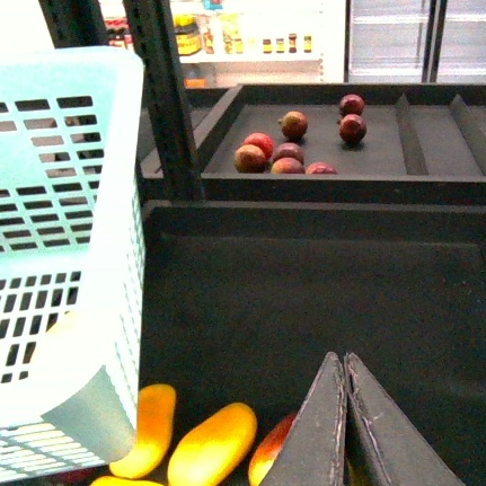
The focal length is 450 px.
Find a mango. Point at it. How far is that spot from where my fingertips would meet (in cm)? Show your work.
Where the fingertips would meet: at (340, 370), depth ~ 10.0 cm
Mango: at (215, 447), depth ~ 48.4 cm
Ahead = object depth - fingertip depth = 48.4 - 10.0 = 38.4 cm
Right of the fingertips ~ -10.4 cm
Down from the fingertips ~ 17.0 cm
Straight-line distance = sqrt(ahead**2 + right**2 + down**2) = sqrt(38.4**2 + (-10.4)**2 + 17.0**2) = 43.3 cm
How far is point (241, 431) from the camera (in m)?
0.506
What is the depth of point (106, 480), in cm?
46.5
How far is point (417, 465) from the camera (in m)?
0.067
